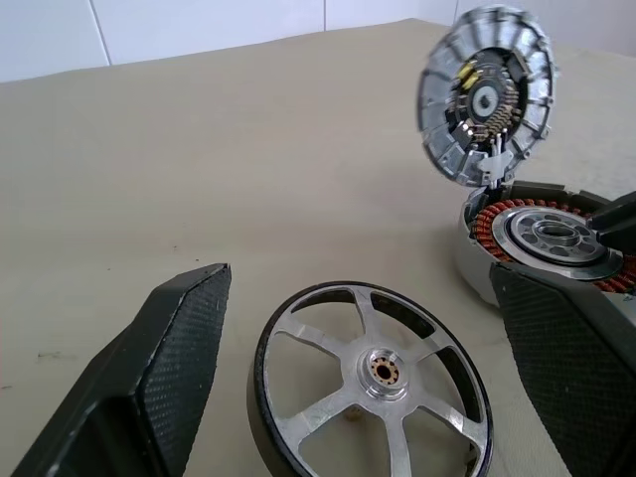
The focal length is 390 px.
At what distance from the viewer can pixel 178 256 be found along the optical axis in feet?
0.705

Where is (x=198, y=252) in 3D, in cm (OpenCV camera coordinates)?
(-6.7, 0.3, 21.7)

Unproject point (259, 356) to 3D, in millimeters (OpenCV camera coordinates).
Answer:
(-18, 33, 120)

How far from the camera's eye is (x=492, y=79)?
19.5 centimetres

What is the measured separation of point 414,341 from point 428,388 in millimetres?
22

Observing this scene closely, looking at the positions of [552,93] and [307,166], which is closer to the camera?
[552,93]

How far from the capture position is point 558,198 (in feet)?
0.709

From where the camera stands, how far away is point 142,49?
1.823 ft

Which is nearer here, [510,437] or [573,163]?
[510,437]

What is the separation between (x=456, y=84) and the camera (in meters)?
0.187

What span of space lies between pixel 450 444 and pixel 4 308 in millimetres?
207

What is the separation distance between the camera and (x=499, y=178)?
0.217 metres

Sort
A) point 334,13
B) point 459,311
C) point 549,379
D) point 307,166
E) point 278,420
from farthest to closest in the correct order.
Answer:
point 334,13
point 307,166
point 459,311
point 278,420
point 549,379

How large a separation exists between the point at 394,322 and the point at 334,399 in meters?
0.068

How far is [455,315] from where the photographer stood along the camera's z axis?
0.598ft

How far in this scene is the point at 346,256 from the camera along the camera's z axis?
0.703ft

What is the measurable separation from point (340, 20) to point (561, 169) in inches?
23.09

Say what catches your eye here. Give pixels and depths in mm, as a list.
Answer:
- spoked rotor [372,383]: 120 mm
- lid [488,95]: 199 mm
